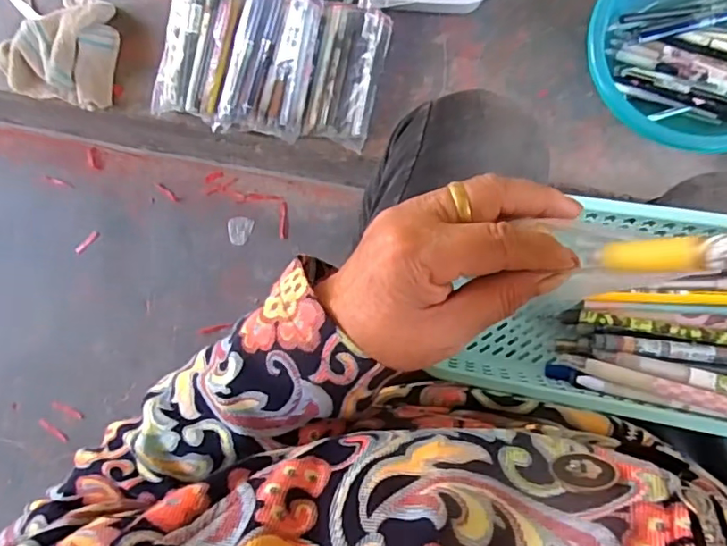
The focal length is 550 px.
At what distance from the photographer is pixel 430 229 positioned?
0.232 meters

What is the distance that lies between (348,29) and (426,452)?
0.558 meters

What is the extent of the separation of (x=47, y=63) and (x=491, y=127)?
0.611 metres

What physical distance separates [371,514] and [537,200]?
150 mm

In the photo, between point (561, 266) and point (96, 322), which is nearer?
point (561, 266)

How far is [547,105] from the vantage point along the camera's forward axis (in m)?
0.659

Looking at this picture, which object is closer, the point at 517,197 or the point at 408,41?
the point at 517,197

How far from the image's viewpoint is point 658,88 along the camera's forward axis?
0.605 m

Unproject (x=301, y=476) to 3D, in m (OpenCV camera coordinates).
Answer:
(-0.026, 0.083, 0.220)

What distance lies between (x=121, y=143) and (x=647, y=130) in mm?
745

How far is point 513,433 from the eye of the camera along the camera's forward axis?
0.242 meters

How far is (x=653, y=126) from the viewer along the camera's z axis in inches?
22.82

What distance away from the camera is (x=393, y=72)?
2.250 feet

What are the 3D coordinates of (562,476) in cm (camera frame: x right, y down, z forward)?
(7.6, 7.9, 21.4)

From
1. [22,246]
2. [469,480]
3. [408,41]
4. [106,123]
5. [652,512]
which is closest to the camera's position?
[652,512]

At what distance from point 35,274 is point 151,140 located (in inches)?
12.55

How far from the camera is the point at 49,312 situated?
2.944ft

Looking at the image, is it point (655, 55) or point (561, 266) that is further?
point (655, 55)

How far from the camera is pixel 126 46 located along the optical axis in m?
0.748

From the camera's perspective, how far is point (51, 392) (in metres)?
0.899

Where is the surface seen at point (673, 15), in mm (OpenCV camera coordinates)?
(331, -275, 619)

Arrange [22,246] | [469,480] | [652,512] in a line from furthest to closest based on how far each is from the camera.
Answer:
[22,246] → [469,480] → [652,512]

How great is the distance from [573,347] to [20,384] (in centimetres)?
90.8
